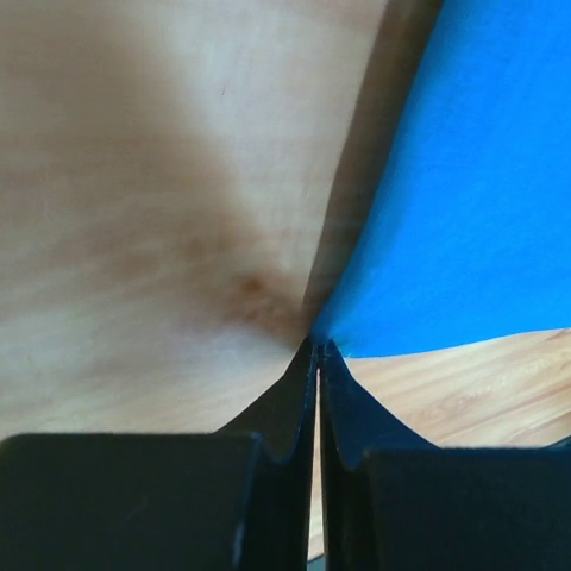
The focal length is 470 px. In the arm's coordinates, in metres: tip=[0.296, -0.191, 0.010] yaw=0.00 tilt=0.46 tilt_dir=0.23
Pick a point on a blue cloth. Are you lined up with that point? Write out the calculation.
Blue cloth: at (533, 207)
Spot straight below the gripper: (312, 344)
Offset right in the picture ≈ 0.069 m
Offset up in the picture ≈ 0.040 m
Picture right, in the arm's axes = (cos(yaw), sin(yaw)) = (cos(0.00), sin(0.00)) = (1.000, 0.000)
Picture up, in the arm's axes = (-sin(yaw), cos(yaw)) = (0.000, 1.000)
Move = offset right · picture right + offset up · picture up = 0.069 · (1.000, 0.000) + 0.040 · (0.000, 1.000) = (0.069, 0.040) m
New position = tip + move = (0.296, -0.191) + (0.069, 0.040) = (0.365, -0.151) m
Length of the move = √(0.069² + 0.040²) = 0.080 m
Lined up (within 0.02 m)? 0.080 ≥ 0.02, so no
